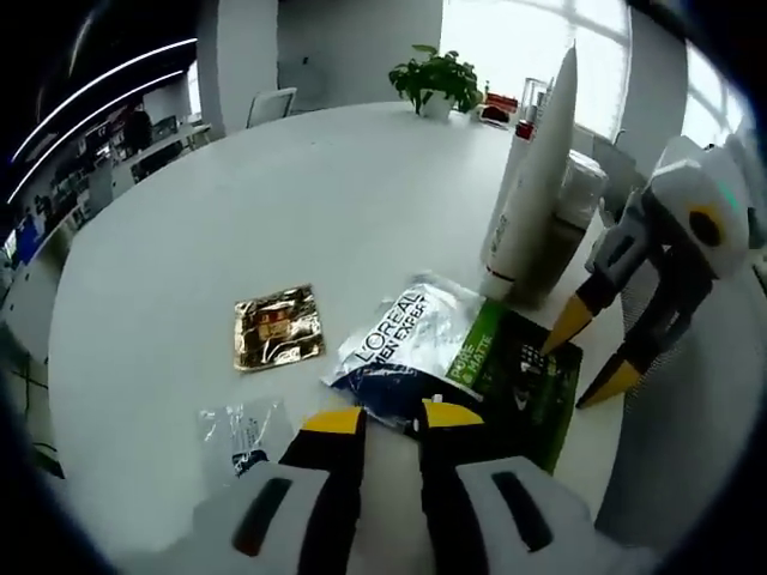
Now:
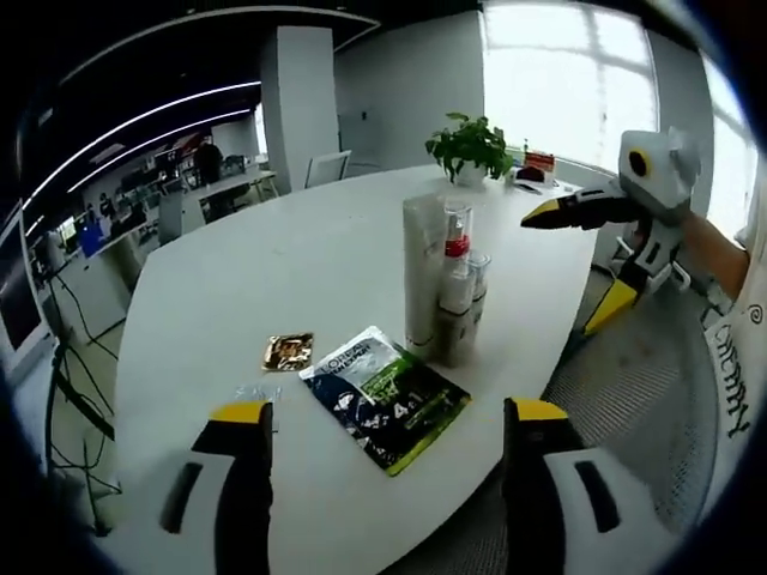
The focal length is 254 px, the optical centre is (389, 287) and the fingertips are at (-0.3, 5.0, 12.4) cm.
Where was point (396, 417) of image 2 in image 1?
[519, 410]
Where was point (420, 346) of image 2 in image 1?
[513, 287]
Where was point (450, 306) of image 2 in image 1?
[572, 218]
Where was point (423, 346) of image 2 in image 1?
[514, 282]
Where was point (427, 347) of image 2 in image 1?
[513, 284]
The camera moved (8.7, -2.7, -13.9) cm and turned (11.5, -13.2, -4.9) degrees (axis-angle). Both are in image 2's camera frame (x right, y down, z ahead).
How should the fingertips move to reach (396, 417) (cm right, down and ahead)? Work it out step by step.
In image 1: (519, 410)
Lens distortion: too large to triangulate
Depth by eye ≈ 22.7 cm
Right of the camera ≈ 0.7 cm
Down from the camera ≈ 12.9 cm
From the fingertips = (right, down, depth) - fingertips = (0.7, 12.9, 22.7) - (-0.3, 5.0, 12.4) = (1.0, 7.9, 10.3) cm
Between the fingers? no
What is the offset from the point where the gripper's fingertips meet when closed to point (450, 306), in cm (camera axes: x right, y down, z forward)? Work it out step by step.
In image 1: (572, 218)
Lens distortion: too large to triangulate
Depth by eye ≈ 23.3 cm
Right of the camera = (x - centre x) × depth / focal length = (450 - 389) × 23.3 / 254 = 5.6 cm
Down from the camera = (y - centre y) × depth / focal length = (306 - 287) × 23.3 / 254 = 1.7 cm
From the fingertips = (right, down, depth) - fingertips = (5.6, 1.7, 23.3) - (-0.3, 5.0, 12.4) = (5.9, -3.3, 10.9) cm
Between the fingers? no
